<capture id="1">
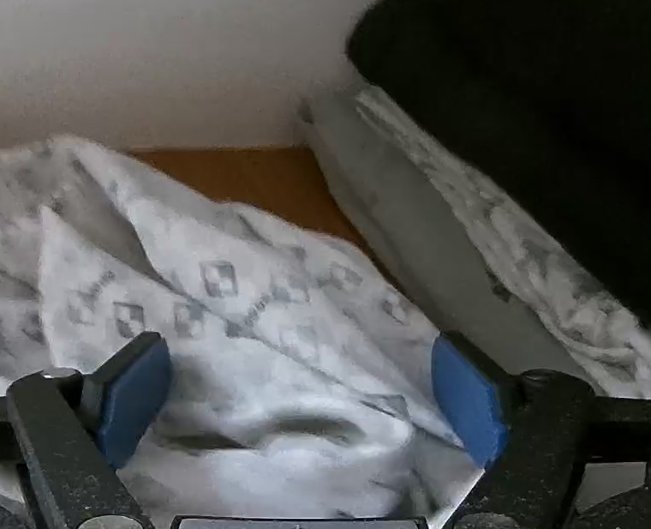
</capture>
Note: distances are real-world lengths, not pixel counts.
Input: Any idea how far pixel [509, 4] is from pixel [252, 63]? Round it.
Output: ~13 centimetres
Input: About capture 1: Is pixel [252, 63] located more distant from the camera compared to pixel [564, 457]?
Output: Yes
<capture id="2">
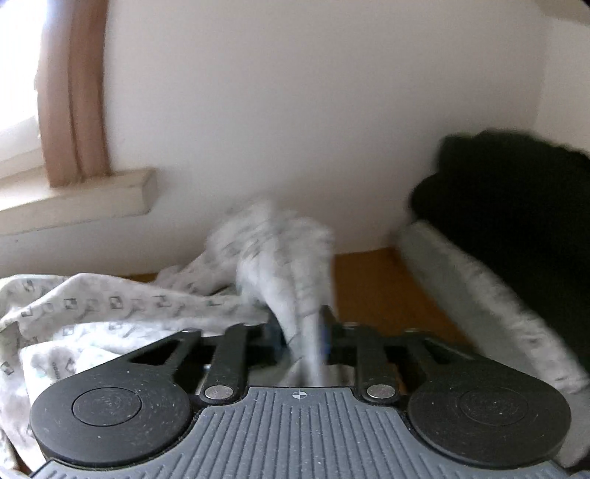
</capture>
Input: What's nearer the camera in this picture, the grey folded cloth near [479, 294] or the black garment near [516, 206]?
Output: The black garment
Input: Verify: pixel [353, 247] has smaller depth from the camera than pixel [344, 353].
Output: No
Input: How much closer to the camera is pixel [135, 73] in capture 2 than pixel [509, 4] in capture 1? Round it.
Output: 9 centimetres
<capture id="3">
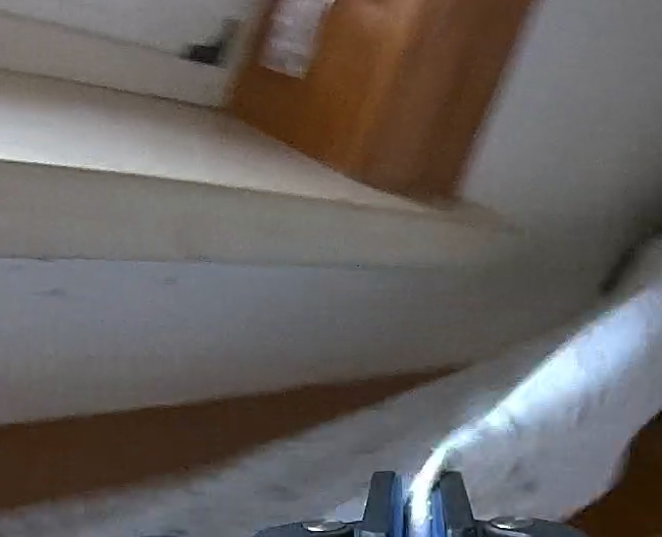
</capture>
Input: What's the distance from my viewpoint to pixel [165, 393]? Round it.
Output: ~31 centimetres
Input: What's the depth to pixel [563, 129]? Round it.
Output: ~47 centimetres
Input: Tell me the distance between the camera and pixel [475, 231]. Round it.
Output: ~36 centimetres
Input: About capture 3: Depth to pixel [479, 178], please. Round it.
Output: ~43 centimetres
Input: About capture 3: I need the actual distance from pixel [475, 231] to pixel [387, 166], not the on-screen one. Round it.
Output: ~6 centimetres
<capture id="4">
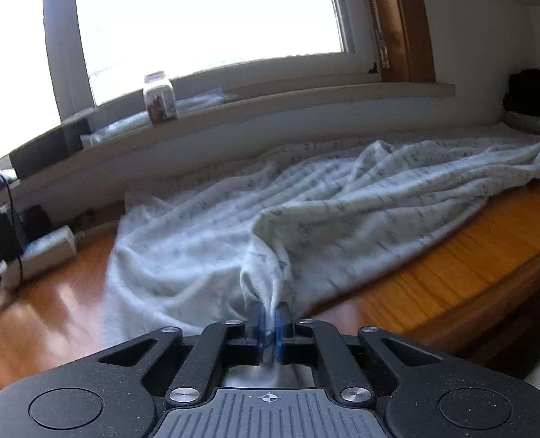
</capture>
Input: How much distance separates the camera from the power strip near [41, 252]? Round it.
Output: ~29 centimetres
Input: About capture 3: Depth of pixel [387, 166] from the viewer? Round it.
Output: ~34 centimetres
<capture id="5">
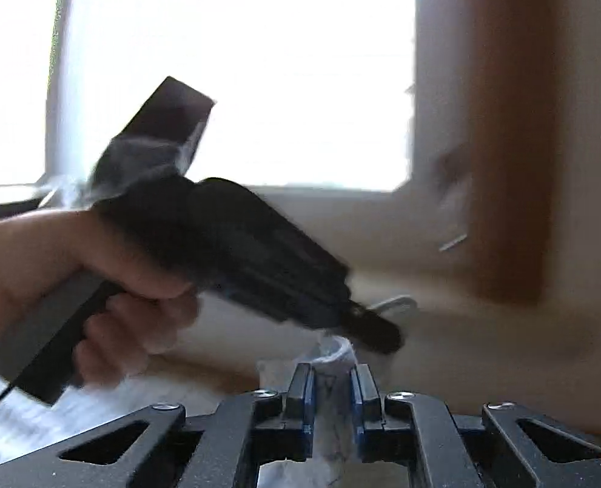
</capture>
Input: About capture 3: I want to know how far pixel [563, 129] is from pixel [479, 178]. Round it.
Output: ~9 centimetres
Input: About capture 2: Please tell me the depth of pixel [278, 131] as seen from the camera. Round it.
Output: ~21 centimetres
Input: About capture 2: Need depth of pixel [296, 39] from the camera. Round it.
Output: ~17 centimetres
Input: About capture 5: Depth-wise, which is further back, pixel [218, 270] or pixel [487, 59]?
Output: Pixel [487, 59]
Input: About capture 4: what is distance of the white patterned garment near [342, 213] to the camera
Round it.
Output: ~22 centimetres
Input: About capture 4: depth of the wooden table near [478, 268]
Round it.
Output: ~18 centimetres
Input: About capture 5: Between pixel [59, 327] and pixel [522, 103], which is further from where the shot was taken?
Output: Pixel [522, 103]
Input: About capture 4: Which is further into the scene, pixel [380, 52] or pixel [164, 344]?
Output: Pixel [380, 52]
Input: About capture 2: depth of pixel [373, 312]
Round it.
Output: ~25 centimetres
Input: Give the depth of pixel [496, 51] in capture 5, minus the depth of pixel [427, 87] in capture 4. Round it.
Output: -21 centimetres
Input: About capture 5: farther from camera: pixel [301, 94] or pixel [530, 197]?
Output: Pixel [301, 94]
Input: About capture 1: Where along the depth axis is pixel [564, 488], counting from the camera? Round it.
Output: ~7 centimetres
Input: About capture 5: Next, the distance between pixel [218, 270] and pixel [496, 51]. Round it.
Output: ~26 centimetres
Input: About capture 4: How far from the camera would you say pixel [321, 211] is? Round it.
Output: ~21 centimetres
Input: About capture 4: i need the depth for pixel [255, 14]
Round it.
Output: ~52 centimetres
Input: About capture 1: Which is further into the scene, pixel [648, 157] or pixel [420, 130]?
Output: Pixel [420, 130]
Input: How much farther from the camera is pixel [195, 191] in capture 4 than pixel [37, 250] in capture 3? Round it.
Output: 19 centimetres
